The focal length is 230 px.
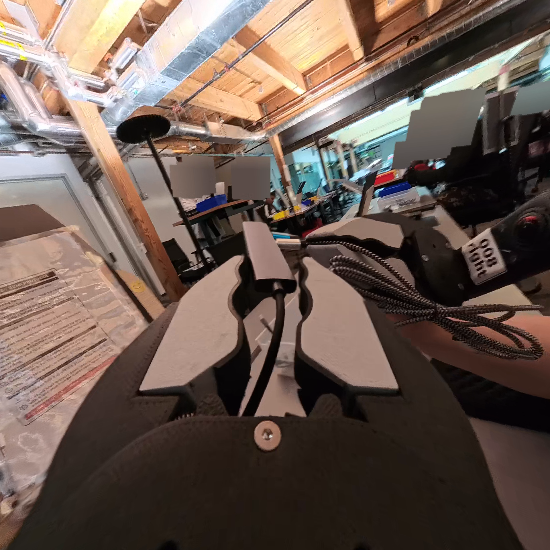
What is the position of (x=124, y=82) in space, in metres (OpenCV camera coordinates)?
(-1.494, -1.905, 2.286)

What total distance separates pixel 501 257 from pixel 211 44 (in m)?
3.057

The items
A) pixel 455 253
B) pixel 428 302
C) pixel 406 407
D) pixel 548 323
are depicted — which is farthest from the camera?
pixel 548 323

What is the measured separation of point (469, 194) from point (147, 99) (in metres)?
3.384

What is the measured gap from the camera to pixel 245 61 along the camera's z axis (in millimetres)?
3943

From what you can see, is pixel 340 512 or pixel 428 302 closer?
pixel 340 512

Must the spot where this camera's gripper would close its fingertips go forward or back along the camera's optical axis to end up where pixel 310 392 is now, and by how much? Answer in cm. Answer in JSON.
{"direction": "back", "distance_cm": 6.9}

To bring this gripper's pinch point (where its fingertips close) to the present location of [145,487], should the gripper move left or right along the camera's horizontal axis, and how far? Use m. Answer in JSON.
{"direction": "left", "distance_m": 0.024}

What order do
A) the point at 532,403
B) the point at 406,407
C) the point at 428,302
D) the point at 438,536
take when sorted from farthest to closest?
the point at 532,403, the point at 428,302, the point at 406,407, the point at 438,536

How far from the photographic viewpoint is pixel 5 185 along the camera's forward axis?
2.847 m

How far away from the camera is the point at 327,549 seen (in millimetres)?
37

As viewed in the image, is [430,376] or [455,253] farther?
[455,253]

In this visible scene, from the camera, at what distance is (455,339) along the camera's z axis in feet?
0.581

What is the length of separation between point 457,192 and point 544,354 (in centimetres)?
203.1

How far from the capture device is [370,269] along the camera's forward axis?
6.38 inches

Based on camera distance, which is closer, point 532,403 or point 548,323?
point 548,323

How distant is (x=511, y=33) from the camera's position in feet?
13.229

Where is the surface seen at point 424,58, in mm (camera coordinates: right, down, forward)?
(2938, -4254, 4530)

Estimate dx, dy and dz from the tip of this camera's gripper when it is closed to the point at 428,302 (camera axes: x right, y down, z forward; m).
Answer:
(0.109, 0.029, 0.020)

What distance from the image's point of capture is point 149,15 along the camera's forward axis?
101.22 inches

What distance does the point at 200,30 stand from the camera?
78.47 inches

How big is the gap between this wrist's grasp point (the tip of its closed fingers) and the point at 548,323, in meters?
0.301

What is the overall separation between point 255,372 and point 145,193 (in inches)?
216.95

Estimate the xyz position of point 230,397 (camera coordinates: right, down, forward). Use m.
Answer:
(-0.086, 0.235, 0.442)

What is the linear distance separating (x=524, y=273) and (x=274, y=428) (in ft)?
0.718

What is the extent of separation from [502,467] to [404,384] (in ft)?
1.165

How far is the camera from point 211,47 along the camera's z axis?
221.1 centimetres
